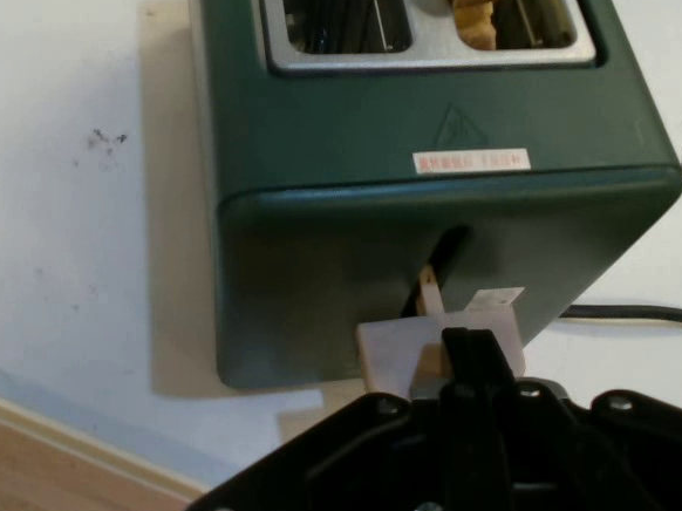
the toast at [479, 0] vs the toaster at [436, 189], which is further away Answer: the toast
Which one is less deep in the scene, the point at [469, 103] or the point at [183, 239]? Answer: the point at [469, 103]
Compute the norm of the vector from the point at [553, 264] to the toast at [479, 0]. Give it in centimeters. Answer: 8.2 cm
